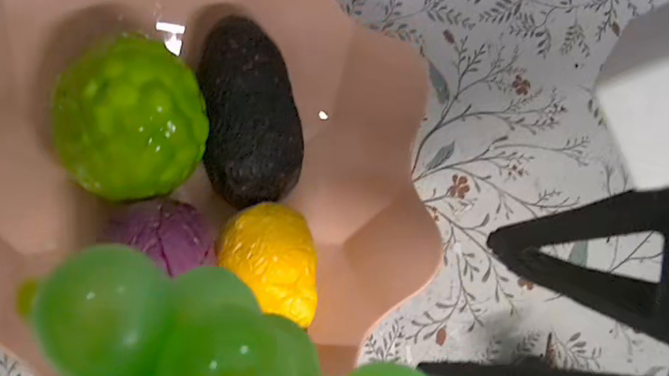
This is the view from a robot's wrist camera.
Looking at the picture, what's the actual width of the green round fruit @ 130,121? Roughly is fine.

66 mm

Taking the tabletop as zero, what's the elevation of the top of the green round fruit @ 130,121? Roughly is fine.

79 mm

